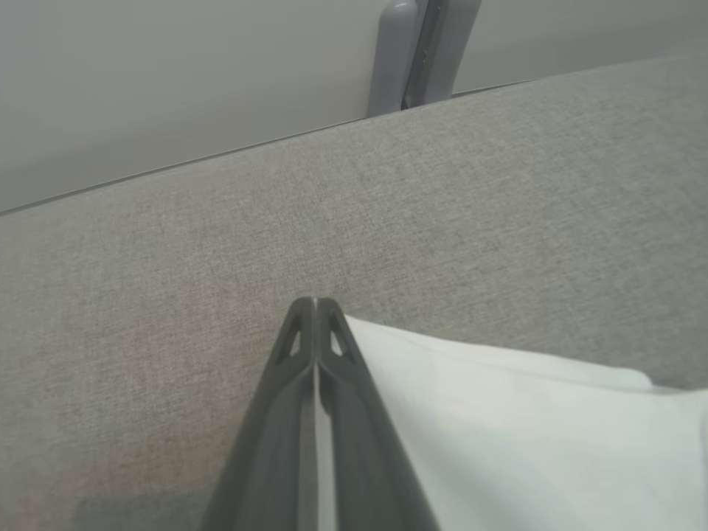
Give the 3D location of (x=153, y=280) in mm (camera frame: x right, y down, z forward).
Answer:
(-68, 5, 116)

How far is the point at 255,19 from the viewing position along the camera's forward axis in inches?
11.64

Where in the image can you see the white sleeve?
[513, 443]

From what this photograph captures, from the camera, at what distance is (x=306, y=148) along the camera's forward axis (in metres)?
0.148

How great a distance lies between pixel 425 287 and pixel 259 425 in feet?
0.248

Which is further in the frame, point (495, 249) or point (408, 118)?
point (408, 118)

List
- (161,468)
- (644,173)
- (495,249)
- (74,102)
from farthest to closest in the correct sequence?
1. (74,102)
2. (644,173)
3. (495,249)
4. (161,468)

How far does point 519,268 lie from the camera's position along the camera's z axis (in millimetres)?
128

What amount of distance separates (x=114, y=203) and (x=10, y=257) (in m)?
0.041

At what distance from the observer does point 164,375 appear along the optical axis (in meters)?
0.103

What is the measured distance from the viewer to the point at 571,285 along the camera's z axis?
0.128 meters

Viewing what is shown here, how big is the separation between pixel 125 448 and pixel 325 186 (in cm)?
10.8

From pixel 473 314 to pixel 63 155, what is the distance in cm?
39.3

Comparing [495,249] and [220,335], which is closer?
[220,335]

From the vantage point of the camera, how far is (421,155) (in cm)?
14.8

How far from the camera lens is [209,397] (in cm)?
10.2

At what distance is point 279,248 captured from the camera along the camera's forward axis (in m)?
0.125

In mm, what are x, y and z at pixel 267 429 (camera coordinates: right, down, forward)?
(-16, 30, 63)
